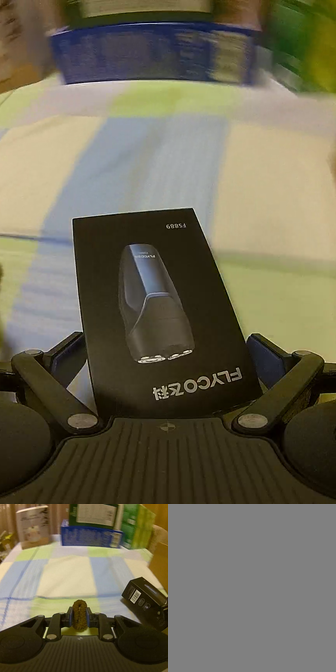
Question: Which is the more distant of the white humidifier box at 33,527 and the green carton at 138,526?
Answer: green carton

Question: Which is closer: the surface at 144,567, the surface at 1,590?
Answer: surface at 1,590

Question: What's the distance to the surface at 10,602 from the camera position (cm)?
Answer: 18.1

